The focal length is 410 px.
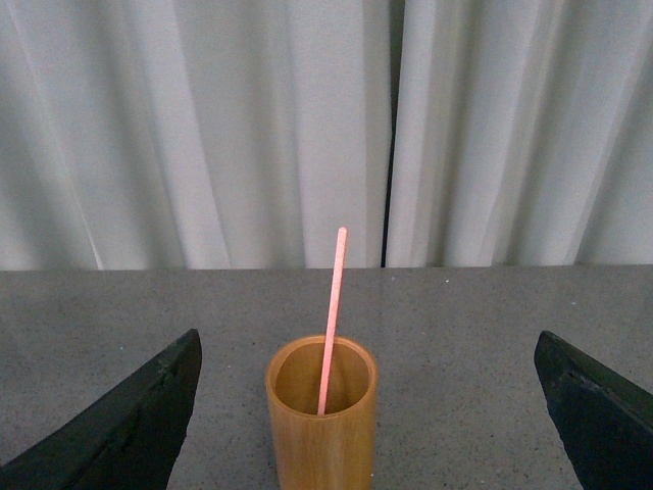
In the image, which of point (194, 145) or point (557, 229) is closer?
point (194, 145)

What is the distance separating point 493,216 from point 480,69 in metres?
0.213

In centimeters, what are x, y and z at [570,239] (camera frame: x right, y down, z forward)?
(39.1, -1.7, 64.6)

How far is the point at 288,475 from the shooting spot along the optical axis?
12.24 inches

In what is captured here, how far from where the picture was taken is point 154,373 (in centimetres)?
8.1

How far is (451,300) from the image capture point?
0.588m

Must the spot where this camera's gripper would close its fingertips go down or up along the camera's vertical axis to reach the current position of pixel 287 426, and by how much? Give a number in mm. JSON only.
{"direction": "down", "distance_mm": 98}

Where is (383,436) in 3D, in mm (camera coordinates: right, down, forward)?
(55, 181, 393)

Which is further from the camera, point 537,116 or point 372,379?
point 537,116

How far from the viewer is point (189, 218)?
633 mm

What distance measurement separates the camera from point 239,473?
0.362 meters

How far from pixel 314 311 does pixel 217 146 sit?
265 millimetres

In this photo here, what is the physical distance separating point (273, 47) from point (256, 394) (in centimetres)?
42.7

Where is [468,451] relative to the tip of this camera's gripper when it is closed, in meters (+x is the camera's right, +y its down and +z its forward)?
(0.125, 0.167, 0.277)

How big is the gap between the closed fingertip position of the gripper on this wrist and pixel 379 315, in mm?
470

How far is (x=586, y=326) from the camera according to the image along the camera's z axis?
53.3 cm

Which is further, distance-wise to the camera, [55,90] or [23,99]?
[23,99]

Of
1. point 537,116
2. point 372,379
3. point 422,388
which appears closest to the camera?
point 372,379

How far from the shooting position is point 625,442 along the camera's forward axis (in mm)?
73

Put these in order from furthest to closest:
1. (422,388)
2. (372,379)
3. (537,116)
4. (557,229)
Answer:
(557,229), (537,116), (422,388), (372,379)

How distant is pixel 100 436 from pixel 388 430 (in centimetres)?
37.9

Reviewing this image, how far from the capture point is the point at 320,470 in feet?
0.946

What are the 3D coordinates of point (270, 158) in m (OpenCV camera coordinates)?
(-0.083, -0.135, 0.602)

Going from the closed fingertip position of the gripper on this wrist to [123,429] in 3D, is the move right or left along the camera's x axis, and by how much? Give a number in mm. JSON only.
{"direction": "left", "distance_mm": 42}

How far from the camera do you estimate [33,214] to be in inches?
25.98

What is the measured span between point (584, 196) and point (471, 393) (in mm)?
370

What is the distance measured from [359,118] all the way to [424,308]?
276 mm
